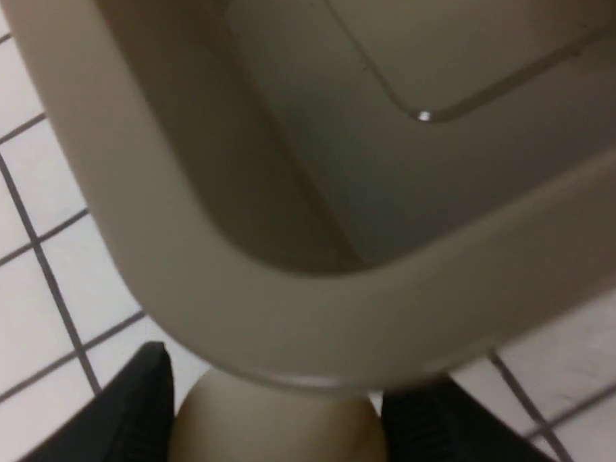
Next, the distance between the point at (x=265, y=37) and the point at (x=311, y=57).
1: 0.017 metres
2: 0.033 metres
1
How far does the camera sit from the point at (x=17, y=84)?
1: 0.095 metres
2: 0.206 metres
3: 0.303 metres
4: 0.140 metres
2
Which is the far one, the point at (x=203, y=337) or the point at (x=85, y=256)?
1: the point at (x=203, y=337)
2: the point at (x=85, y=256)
2
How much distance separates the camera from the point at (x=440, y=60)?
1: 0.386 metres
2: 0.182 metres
2
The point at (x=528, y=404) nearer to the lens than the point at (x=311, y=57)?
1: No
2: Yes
2
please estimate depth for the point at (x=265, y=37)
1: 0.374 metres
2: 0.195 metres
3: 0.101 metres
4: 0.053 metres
2
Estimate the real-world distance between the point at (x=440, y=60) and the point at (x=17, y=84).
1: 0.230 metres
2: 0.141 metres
2
